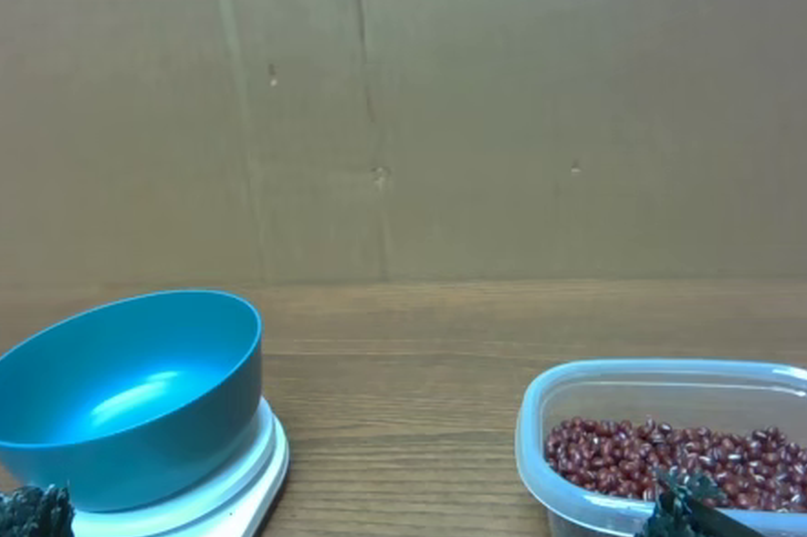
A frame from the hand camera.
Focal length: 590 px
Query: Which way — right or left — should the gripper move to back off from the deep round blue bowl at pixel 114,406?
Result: right
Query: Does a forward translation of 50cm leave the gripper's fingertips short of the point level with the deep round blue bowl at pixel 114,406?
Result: nope
